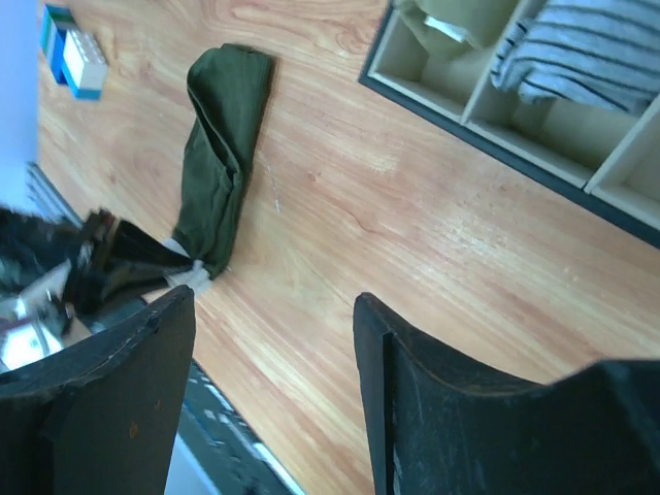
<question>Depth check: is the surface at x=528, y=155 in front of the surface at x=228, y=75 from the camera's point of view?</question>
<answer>Yes</answer>
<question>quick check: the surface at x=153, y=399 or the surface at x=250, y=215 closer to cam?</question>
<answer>The surface at x=153, y=399</answer>
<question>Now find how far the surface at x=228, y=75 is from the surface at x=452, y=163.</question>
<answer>~218 mm</answer>
